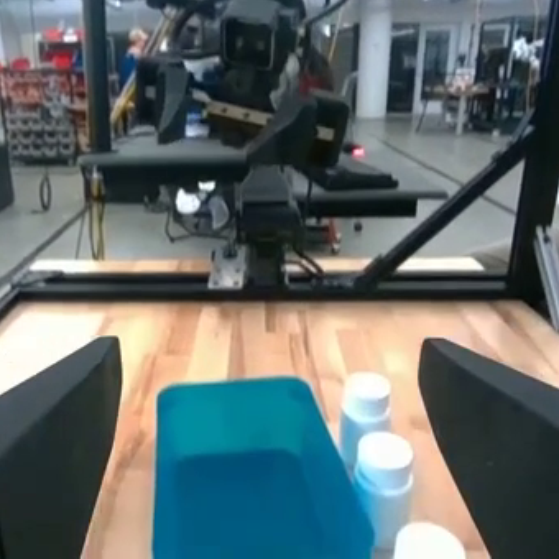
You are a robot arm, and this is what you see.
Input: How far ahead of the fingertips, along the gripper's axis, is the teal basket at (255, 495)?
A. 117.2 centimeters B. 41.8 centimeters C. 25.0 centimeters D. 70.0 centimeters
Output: C
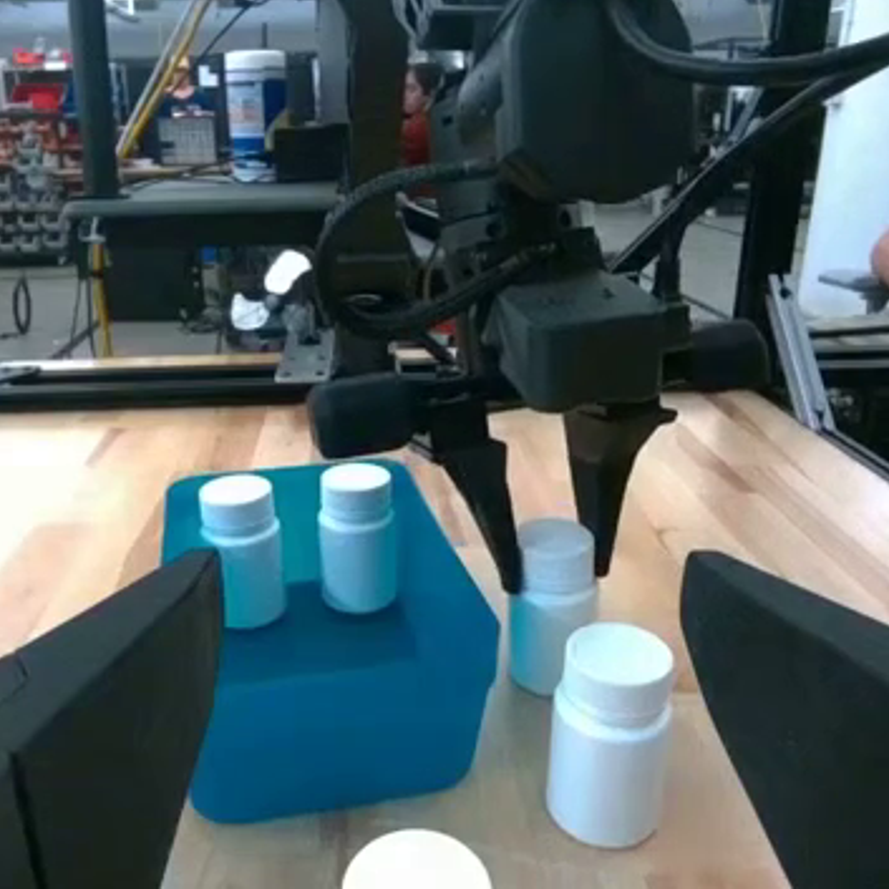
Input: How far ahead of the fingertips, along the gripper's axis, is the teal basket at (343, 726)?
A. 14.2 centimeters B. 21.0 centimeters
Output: A
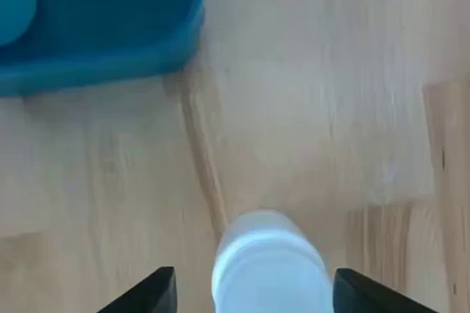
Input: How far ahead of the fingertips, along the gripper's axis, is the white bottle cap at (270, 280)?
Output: 1.1 centimeters
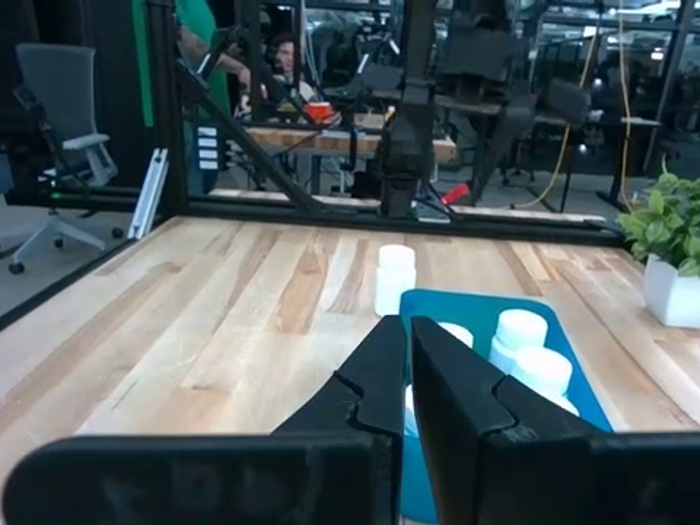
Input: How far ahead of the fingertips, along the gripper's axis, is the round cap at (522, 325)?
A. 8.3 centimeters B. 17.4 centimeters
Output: B
